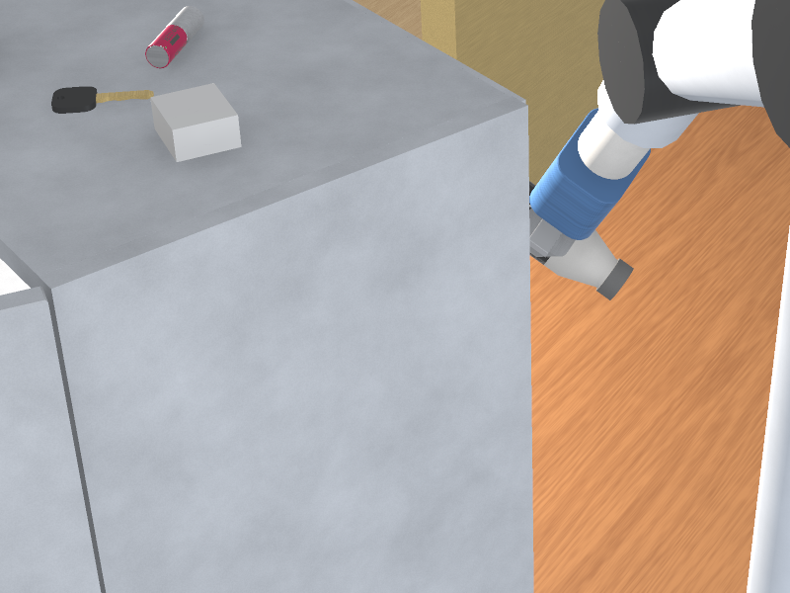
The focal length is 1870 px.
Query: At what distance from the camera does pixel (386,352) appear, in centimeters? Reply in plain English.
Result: Its depth is about 97.0 cm.
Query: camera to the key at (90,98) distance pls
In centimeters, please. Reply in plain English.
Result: I'd estimate 97.6 cm.
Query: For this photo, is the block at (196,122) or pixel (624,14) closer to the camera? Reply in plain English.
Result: Closer: the block at (196,122)
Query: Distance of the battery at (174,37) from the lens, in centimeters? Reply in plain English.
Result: Approximately 101.1 cm.
